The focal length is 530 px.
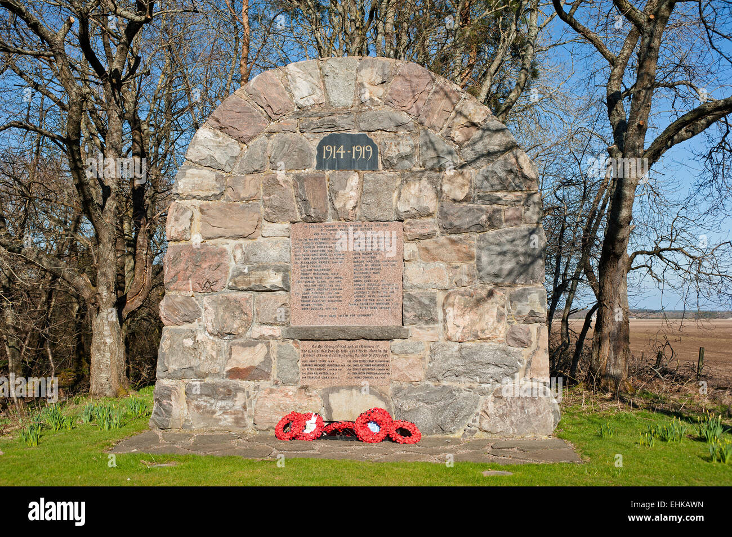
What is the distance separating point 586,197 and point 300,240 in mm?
5762

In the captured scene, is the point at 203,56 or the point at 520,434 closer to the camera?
the point at 520,434

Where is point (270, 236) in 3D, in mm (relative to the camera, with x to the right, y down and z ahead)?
(-978, -329, 5418)

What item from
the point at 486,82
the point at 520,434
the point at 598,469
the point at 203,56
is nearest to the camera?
the point at 598,469

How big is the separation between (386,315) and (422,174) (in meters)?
1.47

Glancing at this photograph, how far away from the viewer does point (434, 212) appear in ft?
17.5

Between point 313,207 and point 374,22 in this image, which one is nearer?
point 313,207

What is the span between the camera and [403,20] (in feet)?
33.5

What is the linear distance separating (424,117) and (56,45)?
5.37 m

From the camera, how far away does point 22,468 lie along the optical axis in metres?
4.19

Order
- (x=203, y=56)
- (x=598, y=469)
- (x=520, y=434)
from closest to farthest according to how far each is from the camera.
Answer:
1. (x=598, y=469)
2. (x=520, y=434)
3. (x=203, y=56)

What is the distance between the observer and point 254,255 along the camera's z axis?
5.41 meters

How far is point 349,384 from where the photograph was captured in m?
5.24

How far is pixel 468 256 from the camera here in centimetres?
527

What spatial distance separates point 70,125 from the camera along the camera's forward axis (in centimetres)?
758

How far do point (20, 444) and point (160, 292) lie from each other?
628 centimetres

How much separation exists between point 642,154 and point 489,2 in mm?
4602

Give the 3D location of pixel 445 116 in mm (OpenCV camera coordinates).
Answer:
(809, -1554, 5402)

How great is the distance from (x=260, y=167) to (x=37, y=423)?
362 centimetres

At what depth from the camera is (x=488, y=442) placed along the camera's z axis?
497cm

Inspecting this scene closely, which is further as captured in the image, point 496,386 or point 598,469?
point 496,386

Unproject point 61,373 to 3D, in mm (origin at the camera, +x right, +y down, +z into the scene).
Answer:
(-5715, 1974, 9906)

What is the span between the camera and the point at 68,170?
9000 millimetres
